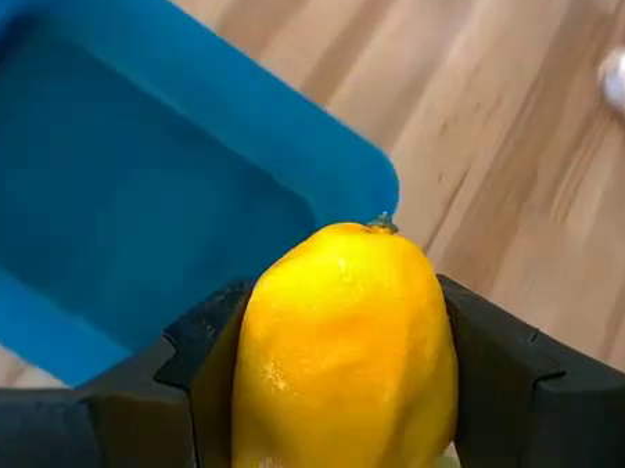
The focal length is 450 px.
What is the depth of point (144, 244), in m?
0.205
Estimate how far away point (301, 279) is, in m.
0.081
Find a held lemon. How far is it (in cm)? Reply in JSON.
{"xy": [345, 351], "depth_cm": 7.3}
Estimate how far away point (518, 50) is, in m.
0.282
